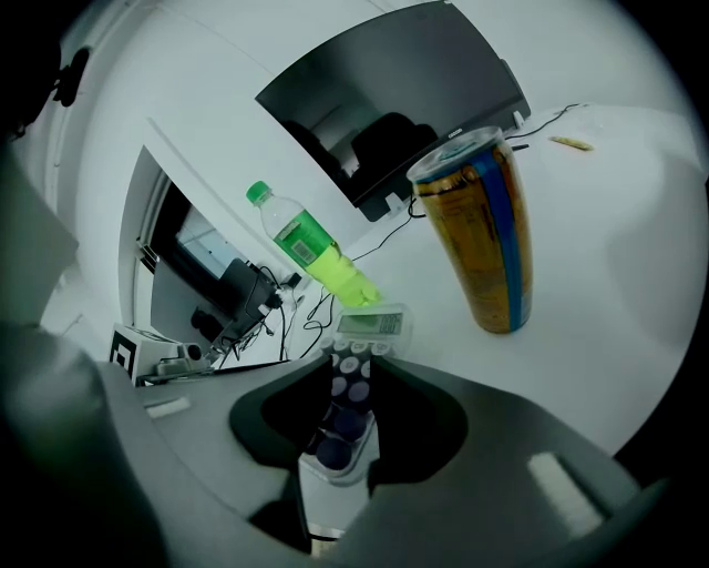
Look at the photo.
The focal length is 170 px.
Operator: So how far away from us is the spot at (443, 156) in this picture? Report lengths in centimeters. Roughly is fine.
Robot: 7 centimeters
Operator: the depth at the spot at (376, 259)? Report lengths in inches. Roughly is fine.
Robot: 15 inches
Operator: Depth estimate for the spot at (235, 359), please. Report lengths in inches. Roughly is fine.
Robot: 23 inches
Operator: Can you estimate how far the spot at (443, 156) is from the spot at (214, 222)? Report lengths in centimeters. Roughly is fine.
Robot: 78 centimeters
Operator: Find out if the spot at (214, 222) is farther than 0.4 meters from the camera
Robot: yes
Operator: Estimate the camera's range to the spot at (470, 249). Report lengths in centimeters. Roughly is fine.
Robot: 8 centimeters
